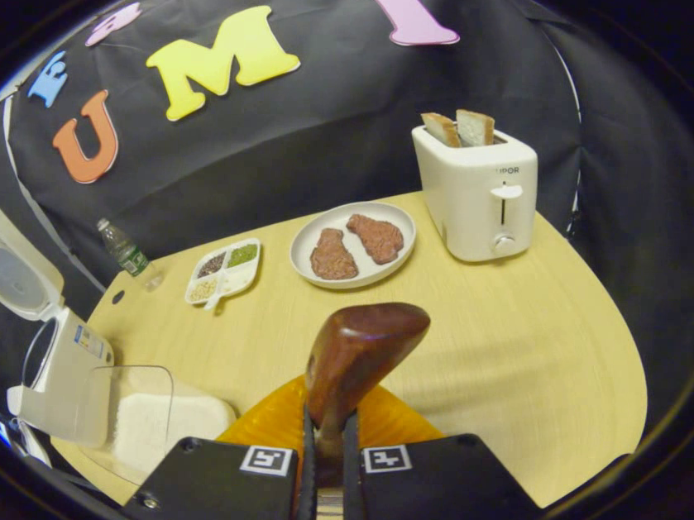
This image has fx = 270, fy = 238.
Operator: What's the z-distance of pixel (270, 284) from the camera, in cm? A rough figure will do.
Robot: 41 cm
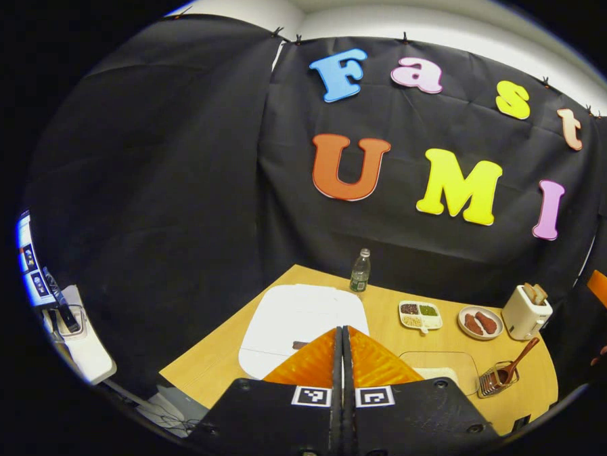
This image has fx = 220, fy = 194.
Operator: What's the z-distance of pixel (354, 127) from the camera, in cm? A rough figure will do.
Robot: 76 cm
